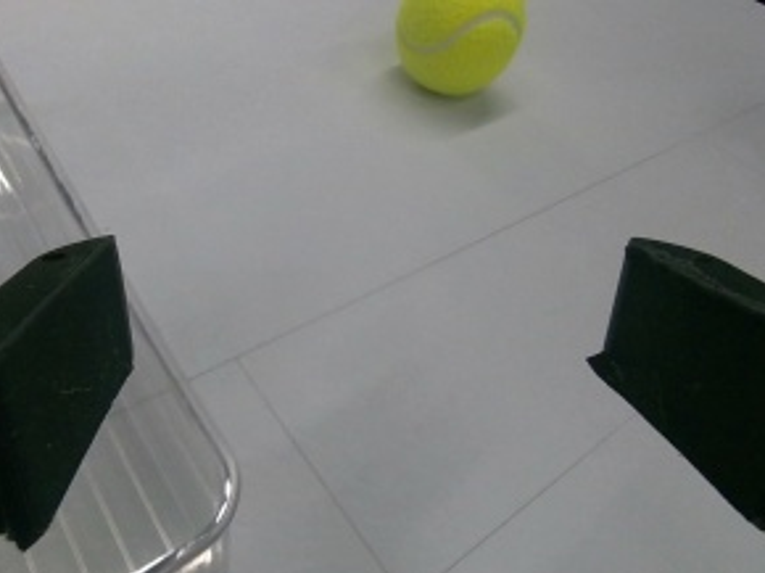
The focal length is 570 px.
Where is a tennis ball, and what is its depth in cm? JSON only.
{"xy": [457, 33], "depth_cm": 27.5}
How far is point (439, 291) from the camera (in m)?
0.224
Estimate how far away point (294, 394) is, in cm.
18.6
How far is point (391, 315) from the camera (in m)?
0.213
